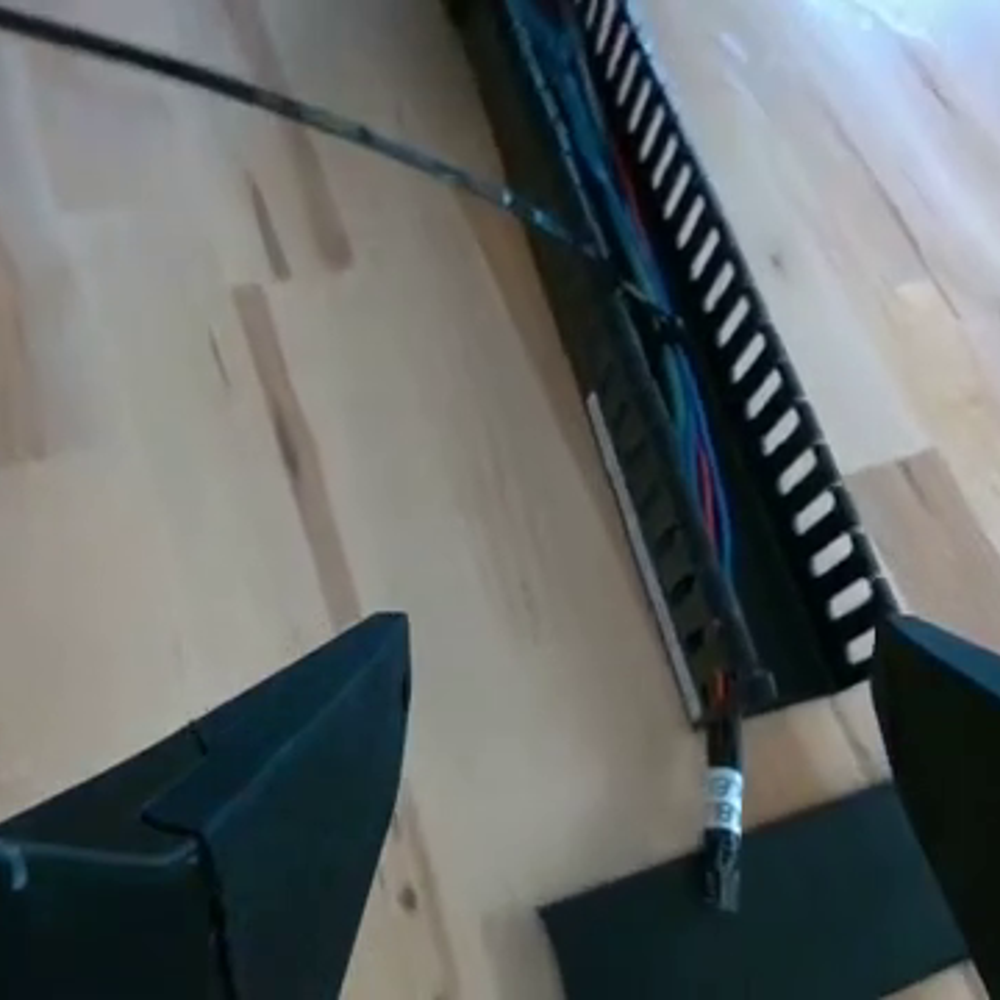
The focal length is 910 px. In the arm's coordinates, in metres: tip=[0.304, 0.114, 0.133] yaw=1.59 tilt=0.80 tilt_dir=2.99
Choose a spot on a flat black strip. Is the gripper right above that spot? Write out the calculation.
Flat black strip: at (756, 931)
Going straight down, the gripper lands at: (511, 799)
Offset right in the picture ≈ 0.062 m
Offset up in the picture ≈ -0.032 m
Picture right, in the arm's axes = (cos(yaw), sin(yaw)) = (cos(1.59), sin(1.59)) = (-0.019, 1.000)
Picture up, in the arm's axes = (-sin(yaw), cos(yaw)) = (-1.000, -0.019)
Move = offset right × picture right + offset up × picture up = 0.062 × (-0.019, 1.000) + (-0.032) × (-1.000, -0.019) = (0.031, 0.063) m
Goal = tip + move = (0.304, 0.114) + (0.031, 0.063) = (0.335, 0.177) m
Distance to move = √(0.031² + 0.063²) = 0.070 m
Lined up (within 0.02 m)? 0.070 ≥ 0.02, so no
